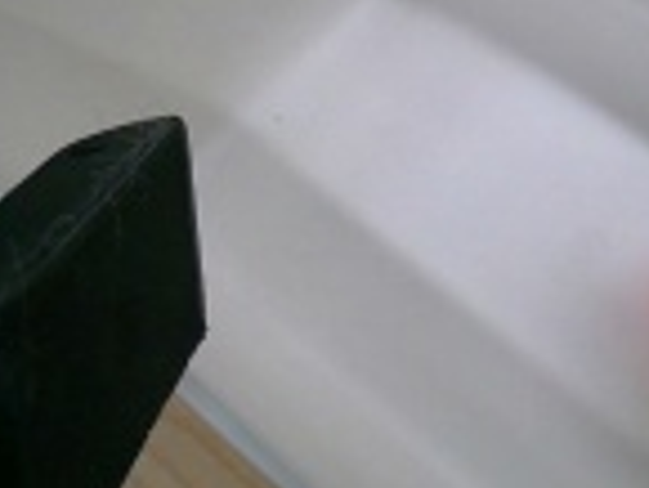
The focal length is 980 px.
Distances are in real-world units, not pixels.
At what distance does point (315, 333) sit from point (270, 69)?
0.294 feet

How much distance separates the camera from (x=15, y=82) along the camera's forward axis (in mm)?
245

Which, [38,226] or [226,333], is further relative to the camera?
[226,333]

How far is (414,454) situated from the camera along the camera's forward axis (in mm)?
255

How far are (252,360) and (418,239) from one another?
0.056 m

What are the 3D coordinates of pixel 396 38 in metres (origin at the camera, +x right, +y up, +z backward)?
(0.023, 0.067, -0.313)

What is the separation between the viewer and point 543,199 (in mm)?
275

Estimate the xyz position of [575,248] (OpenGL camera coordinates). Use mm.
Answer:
(70, -2, -266)

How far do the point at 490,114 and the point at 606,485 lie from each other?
114 millimetres

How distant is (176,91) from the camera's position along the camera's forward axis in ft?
0.970

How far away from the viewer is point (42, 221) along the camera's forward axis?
0.083 metres

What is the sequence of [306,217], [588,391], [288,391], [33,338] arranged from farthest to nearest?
1. [306,217]
2. [288,391]
3. [588,391]
4. [33,338]

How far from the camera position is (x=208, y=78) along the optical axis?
302mm

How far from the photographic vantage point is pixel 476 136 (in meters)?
0.290

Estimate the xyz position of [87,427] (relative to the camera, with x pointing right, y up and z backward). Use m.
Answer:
(-0.018, -0.014, -0.083)

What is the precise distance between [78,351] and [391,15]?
0.253 metres

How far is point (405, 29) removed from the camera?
0.313 m

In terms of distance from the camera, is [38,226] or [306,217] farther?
[306,217]

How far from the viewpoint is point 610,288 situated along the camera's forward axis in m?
0.258

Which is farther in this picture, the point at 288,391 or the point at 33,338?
the point at 288,391

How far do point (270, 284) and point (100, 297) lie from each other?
20.3cm

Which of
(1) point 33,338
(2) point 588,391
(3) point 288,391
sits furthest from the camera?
(3) point 288,391

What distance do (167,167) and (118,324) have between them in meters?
0.016
